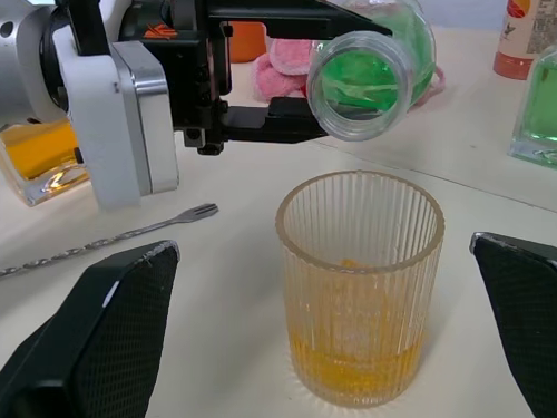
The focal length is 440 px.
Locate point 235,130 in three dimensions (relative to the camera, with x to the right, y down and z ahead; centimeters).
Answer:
(-2.1, -3.8, 21.5)

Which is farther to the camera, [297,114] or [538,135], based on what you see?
[538,135]

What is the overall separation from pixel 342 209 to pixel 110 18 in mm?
127

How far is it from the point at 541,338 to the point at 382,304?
0.281ft

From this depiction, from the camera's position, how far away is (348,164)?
14.76 inches

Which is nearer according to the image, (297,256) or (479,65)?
(297,256)

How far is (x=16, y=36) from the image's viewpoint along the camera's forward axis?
6.34 inches

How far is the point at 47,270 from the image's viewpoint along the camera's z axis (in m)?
0.295

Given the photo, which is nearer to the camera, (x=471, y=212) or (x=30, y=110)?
(x=30, y=110)

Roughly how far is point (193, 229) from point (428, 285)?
0.193 m

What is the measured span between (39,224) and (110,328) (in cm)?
31.5

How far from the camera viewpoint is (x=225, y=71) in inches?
8.33

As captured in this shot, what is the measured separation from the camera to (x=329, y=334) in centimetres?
17.9

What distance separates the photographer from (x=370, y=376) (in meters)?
0.189

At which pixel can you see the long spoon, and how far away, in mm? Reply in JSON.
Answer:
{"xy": [70, 253], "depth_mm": 306}

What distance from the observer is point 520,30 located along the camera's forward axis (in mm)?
463

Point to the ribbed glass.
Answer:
(359, 285)

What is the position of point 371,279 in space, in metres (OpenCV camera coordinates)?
(0.033, 0.024, 0.153)

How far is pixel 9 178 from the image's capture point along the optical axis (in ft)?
1.179
